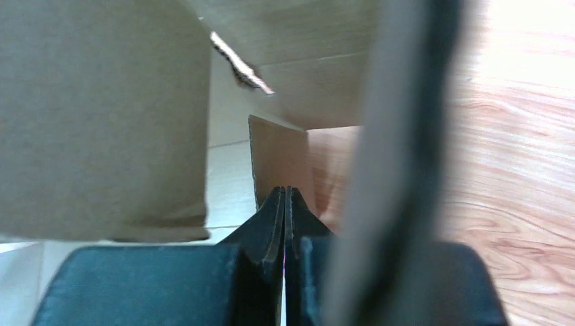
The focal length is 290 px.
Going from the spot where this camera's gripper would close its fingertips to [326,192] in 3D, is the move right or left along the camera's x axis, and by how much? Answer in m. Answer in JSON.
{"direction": "right", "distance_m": 0.034}

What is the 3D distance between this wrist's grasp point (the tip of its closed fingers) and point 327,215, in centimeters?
6.0

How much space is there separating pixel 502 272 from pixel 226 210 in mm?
175

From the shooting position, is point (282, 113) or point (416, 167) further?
point (282, 113)

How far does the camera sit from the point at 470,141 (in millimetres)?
179

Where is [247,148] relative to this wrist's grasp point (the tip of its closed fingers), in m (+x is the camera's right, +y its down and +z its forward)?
(-0.022, -0.028, 0.070)

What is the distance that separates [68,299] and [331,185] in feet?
0.578

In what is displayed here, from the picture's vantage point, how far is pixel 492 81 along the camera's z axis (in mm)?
182

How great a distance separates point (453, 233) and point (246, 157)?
145mm

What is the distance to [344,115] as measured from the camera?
20.4 cm

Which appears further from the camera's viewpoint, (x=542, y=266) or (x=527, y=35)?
(x=527, y=35)

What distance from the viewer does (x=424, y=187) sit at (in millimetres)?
181

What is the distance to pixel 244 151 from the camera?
0.220 metres

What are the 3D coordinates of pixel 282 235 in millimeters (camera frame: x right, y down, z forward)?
(-1, 23, 89)

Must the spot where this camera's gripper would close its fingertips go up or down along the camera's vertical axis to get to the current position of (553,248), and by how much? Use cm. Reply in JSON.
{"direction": "down", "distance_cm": 3.0}

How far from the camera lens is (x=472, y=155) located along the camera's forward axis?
0.177m

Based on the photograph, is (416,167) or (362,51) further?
(362,51)

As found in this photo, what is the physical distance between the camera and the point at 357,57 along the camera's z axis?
205 millimetres

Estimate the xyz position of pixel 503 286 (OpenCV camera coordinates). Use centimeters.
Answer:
(12.2, 7.0, 16.0)

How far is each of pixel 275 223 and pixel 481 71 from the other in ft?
0.574

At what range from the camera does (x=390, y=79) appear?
0.198 meters

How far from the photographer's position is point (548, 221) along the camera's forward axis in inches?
6.30

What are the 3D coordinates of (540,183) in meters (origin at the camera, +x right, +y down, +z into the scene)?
(0.146, 0.012, 0.165)

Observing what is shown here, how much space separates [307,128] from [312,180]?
0.039 meters
